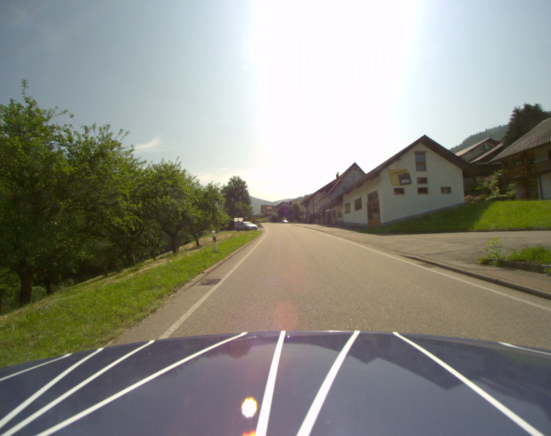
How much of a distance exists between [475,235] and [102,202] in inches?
708

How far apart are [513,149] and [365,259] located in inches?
1180

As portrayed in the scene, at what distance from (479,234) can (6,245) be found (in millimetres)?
21075

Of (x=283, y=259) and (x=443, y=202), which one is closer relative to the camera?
(x=283, y=259)

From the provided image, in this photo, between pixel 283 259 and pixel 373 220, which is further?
pixel 373 220

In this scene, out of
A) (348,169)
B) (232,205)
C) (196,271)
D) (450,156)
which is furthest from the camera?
(232,205)

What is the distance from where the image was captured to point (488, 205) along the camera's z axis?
16948 millimetres

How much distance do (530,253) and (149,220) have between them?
15.7m

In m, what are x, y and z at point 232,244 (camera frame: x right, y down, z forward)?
(-2.66, 1.65, 13.85)

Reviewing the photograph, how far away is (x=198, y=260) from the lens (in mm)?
8305

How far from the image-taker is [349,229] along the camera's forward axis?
1007 inches

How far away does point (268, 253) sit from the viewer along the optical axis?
1113 cm

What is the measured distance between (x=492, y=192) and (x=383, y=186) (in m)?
20.6

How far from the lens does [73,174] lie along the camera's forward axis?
659 cm

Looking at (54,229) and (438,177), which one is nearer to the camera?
(54,229)

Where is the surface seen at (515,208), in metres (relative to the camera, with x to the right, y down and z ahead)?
(16.40, -0.63, 14.24)

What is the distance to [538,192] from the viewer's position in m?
22.3

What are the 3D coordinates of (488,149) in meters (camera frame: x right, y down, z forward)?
(45.27, -14.34, 44.64)

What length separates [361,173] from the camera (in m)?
45.9

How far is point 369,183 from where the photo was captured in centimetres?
2441

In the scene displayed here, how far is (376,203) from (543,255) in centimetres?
2076

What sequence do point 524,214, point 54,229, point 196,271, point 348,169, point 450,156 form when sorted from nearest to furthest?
point 196,271 → point 54,229 → point 524,214 → point 450,156 → point 348,169

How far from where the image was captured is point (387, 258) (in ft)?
28.2
